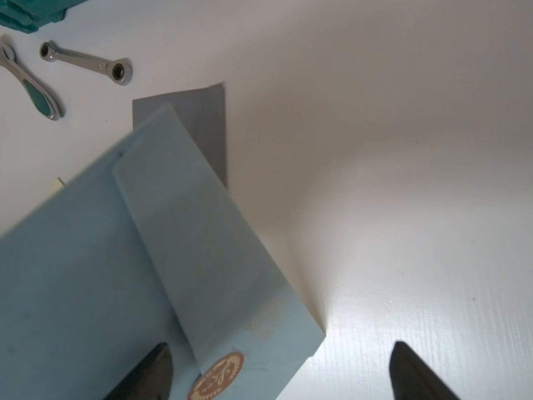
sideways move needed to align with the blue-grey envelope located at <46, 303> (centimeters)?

My estimate is 6.2 centimeters to the left.

